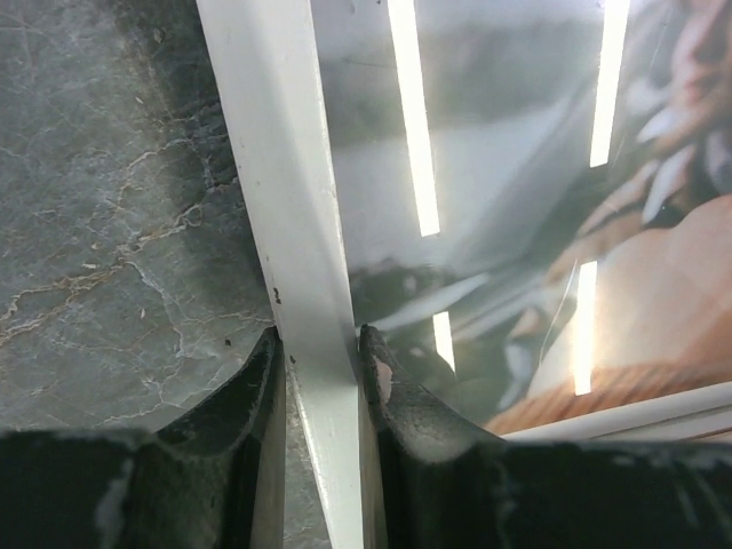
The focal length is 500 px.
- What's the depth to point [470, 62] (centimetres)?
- Roughly 13.0 centimetres.
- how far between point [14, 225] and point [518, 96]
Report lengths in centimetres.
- About 14.1 centimetres apart.
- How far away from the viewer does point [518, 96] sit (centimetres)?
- It's about 13.8 centimetres away.
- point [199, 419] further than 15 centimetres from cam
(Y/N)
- N
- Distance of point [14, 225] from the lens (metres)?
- 0.125 metres or so.
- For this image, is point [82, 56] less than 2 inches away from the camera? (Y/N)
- N
